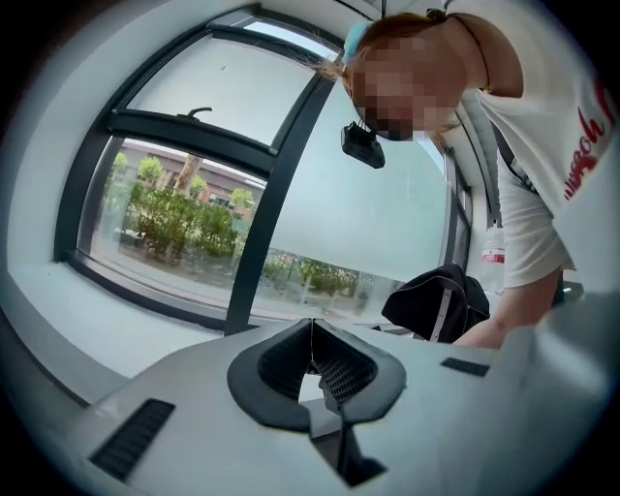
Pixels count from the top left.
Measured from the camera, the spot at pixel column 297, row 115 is 47cm away.
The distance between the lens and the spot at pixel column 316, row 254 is 65cm.
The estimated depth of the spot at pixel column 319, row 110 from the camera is 50cm.
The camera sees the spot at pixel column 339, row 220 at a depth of 68cm.
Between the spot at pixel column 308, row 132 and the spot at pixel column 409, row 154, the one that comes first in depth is the spot at pixel column 308, row 132.
